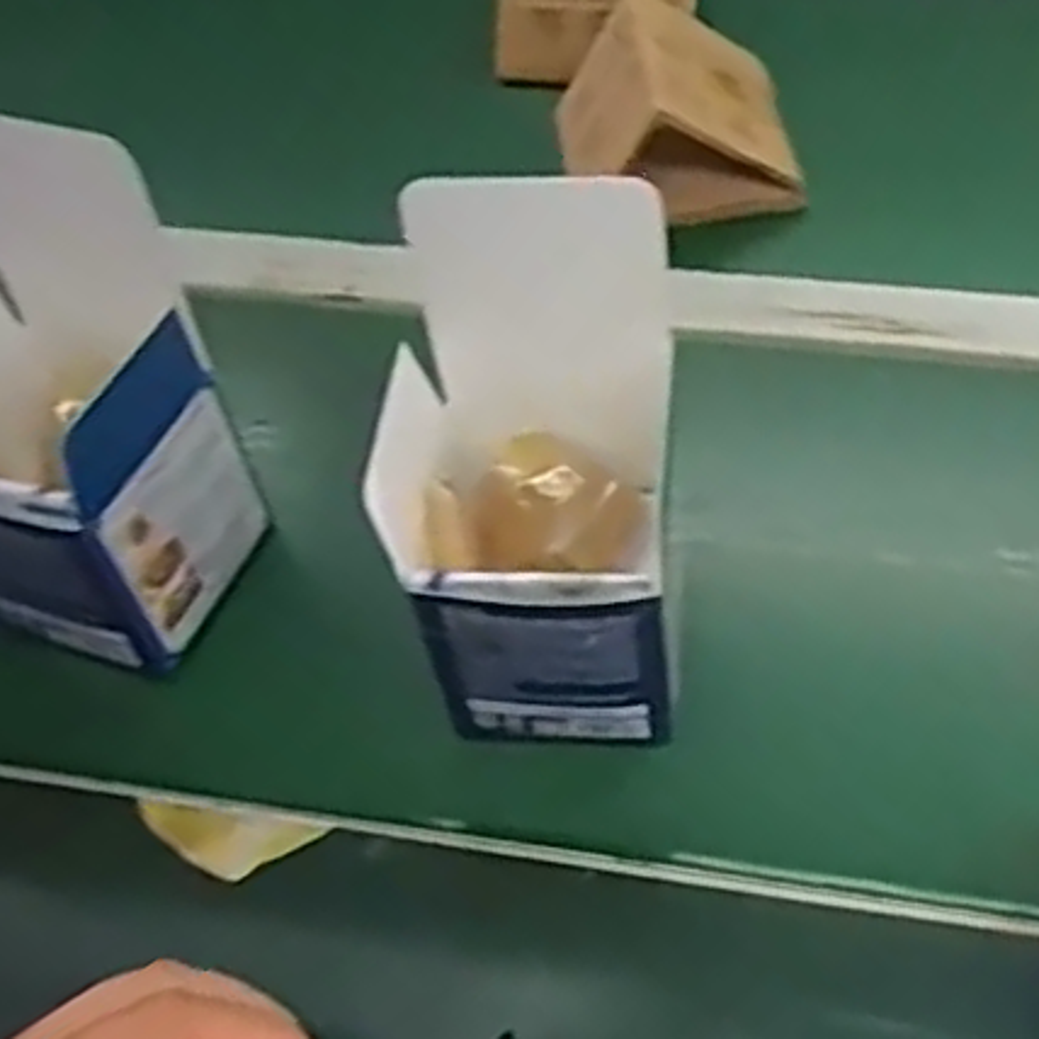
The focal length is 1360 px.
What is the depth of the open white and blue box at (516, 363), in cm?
44.3
